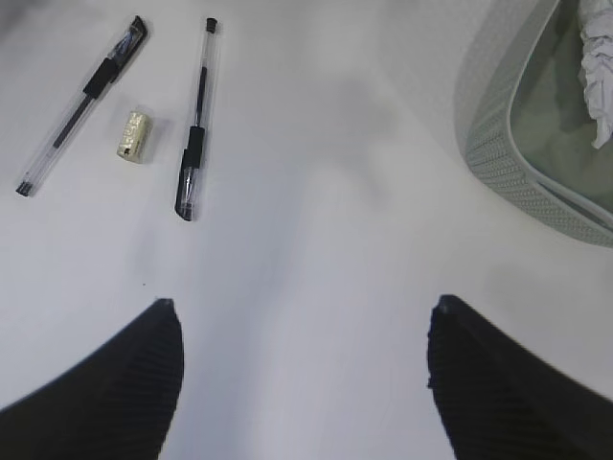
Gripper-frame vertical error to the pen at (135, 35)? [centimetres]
4.7 centimetres up
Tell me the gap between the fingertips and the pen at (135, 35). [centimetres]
29.9 centimetres
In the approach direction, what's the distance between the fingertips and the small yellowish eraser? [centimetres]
22.1 centimetres
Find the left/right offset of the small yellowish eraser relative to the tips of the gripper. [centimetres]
10.9 centimetres left
